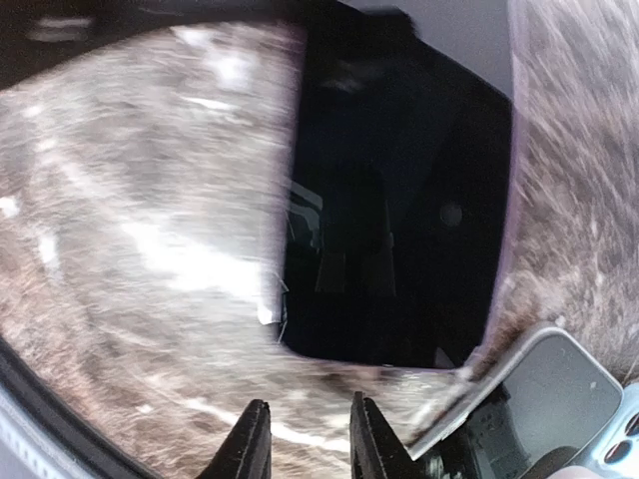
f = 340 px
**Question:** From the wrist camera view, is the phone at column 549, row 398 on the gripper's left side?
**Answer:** no

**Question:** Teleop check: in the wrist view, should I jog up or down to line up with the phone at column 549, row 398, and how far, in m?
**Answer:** Moving 0.015 m down aligns it.

